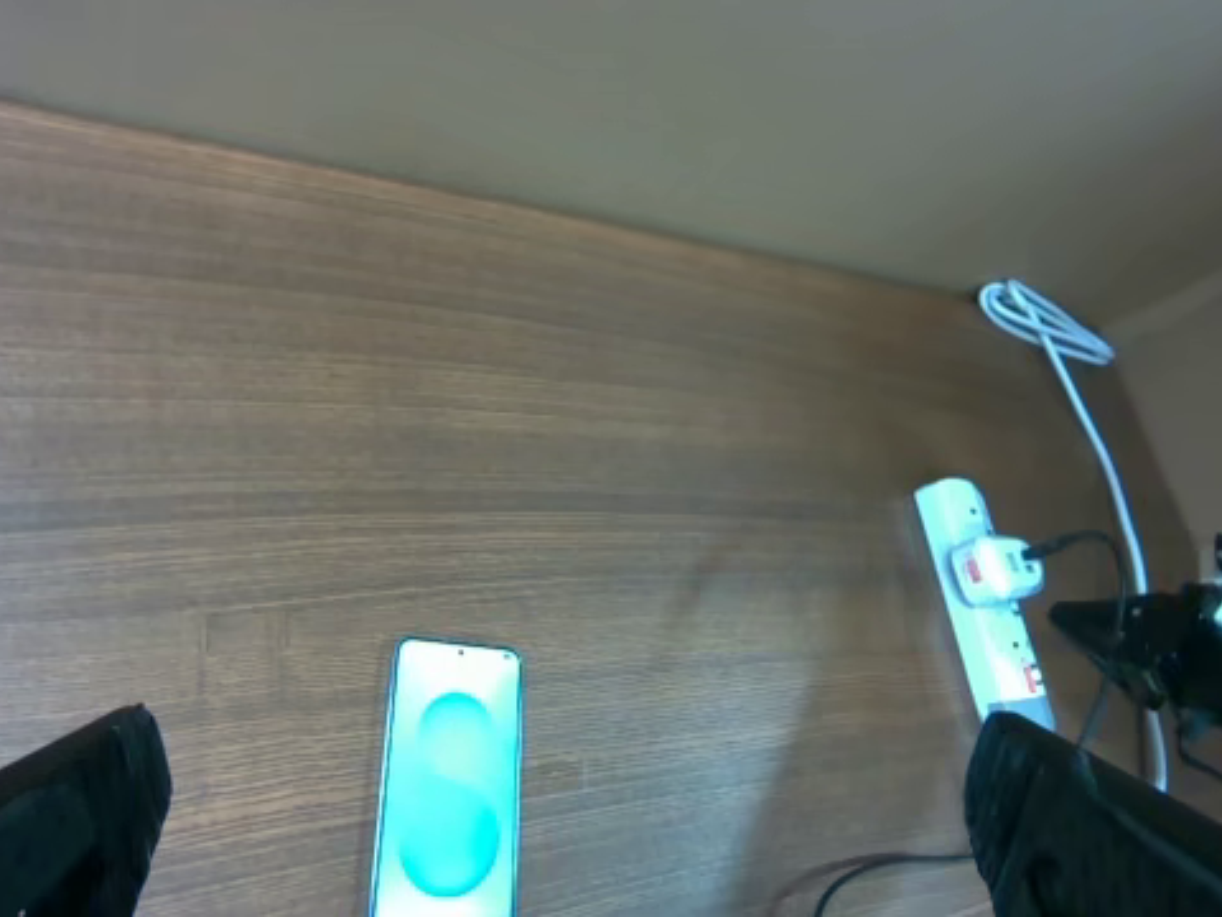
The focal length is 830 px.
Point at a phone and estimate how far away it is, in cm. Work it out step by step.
Location: (451, 778)
Edge pixels: (382, 777), (517, 782)
Span in the image = sqrt((517 - 382)**2 + (782 - 777)**2) = 135 px
True span ~ 6.8 cm
Depth = focal length * true span / span in the image = 830 * 6.8 / 135 = 41.8 cm
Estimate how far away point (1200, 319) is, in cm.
86.4
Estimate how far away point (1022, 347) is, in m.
0.847
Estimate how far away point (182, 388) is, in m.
0.427
